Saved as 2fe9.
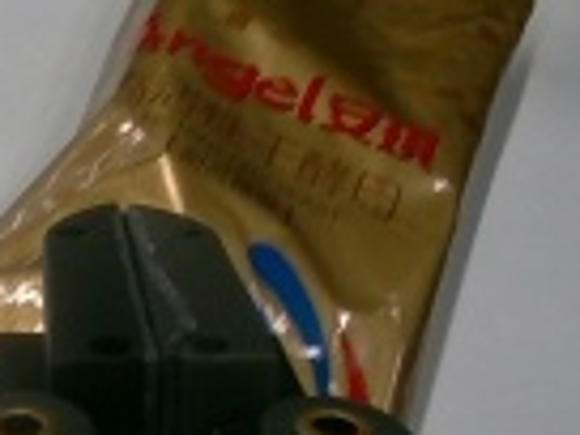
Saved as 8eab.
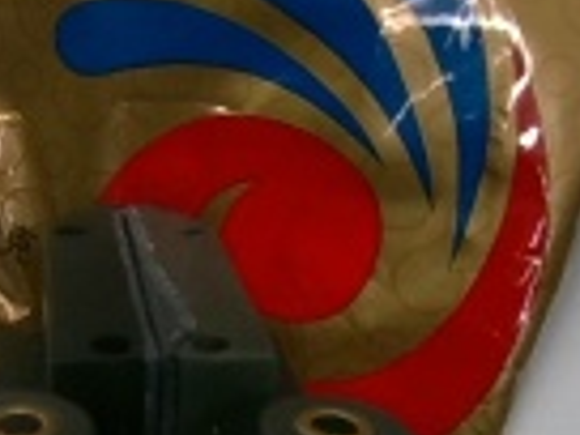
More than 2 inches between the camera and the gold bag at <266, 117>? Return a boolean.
true
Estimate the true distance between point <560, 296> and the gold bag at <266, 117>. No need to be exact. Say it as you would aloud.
two inches
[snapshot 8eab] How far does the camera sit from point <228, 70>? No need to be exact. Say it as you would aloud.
four inches
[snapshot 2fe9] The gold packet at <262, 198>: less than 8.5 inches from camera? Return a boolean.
true
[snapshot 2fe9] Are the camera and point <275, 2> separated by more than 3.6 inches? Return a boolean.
true
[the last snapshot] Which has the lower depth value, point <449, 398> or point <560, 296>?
point <449, 398>
